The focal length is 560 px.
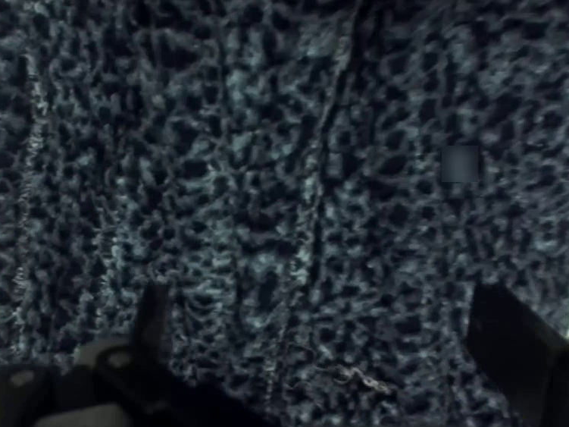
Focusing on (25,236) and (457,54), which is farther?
(25,236)

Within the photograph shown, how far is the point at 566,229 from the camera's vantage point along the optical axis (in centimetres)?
27.6

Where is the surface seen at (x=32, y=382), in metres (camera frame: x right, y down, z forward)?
(-0.047, 0.031, 0.097)

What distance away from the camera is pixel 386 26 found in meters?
0.208

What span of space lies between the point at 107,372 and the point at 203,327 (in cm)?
18.0

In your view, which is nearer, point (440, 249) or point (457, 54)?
point (457, 54)

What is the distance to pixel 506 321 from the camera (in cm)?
14.6

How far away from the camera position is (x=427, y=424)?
0.289 metres

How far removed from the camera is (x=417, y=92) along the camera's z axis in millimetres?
230

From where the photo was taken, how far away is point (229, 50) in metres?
0.222

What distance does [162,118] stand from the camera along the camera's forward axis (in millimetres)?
240

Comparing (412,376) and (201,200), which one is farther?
(412,376)

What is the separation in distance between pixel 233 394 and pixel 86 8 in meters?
0.205

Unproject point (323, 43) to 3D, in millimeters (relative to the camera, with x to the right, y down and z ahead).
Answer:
(14, -63, 213)

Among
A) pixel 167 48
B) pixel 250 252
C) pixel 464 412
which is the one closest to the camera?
pixel 167 48

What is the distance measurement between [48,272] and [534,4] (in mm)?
247

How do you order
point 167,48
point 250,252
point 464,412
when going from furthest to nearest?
1. point 464,412
2. point 250,252
3. point 167,48

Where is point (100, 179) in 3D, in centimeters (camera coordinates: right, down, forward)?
(-9.1, -1.7, 26.6)

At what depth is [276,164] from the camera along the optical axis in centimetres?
23.9

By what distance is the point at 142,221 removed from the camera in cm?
26.7

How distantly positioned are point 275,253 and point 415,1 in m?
0.117

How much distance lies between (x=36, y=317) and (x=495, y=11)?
249 millimetres

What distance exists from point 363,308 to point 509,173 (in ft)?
0.285
